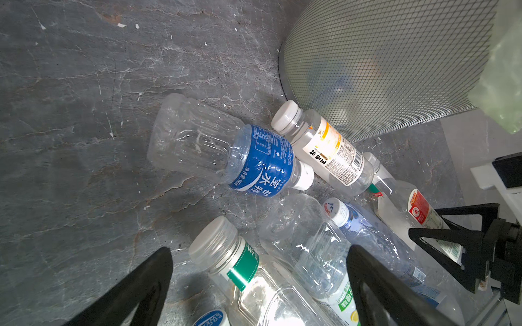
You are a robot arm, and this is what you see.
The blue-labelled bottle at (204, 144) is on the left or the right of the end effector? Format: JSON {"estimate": "left"}
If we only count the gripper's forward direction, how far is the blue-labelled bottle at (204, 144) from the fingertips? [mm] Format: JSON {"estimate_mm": 70}
